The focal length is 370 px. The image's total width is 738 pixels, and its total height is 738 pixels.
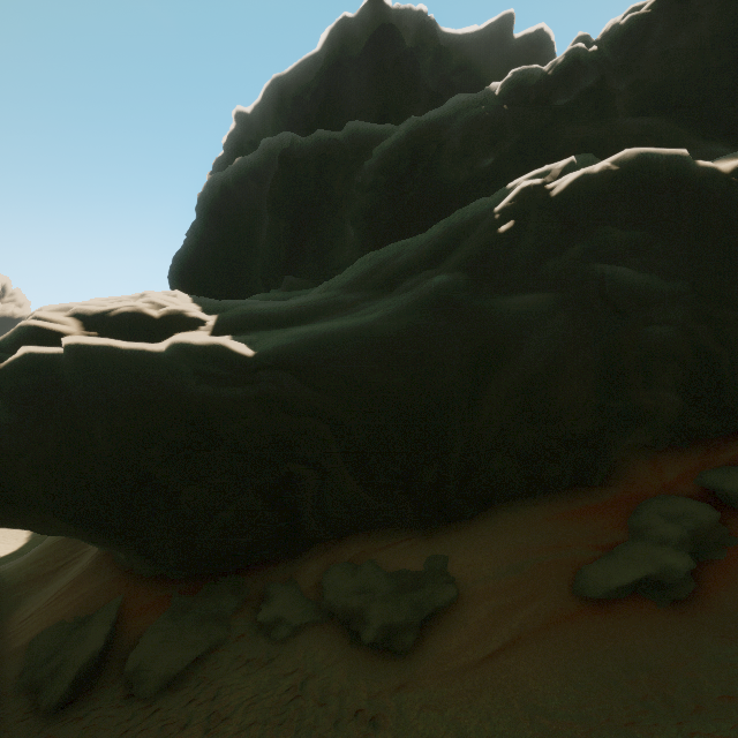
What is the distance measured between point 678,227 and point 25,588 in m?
26.2

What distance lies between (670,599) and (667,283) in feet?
22.4

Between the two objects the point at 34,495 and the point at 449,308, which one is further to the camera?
the point at 34,495

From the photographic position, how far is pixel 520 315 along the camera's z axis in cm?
933

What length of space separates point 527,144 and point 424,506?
17.0m

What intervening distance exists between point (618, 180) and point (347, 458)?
10.8 m

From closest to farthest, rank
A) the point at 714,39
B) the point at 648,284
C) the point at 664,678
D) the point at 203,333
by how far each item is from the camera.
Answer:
1. the point at 664,678
2. the point at 648,284
3. the point at 203,333
4. the point at 714,39

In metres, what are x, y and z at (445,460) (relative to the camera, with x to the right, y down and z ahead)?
(1.87, 2.23, 8.98)

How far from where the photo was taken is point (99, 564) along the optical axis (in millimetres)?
12844

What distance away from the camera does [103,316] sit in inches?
490

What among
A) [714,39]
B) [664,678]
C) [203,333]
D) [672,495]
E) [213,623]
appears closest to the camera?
[664,678]

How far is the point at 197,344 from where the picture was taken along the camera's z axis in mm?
8328

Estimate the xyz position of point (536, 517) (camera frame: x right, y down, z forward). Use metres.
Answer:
(4.15, 3.67, 9.13)

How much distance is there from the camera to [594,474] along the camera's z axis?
9883 millimetres

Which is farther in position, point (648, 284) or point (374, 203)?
point (374, 203)

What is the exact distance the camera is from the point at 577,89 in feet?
60.6

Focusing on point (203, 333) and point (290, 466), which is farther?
point (203, 333)

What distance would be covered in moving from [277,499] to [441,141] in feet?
72.8

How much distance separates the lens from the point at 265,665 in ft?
28.0

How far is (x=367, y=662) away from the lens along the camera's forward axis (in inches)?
305

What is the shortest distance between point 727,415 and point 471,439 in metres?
7.57

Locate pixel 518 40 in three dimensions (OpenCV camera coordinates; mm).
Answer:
(18021, -39591, 44531)

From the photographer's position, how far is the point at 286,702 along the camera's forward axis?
748cm
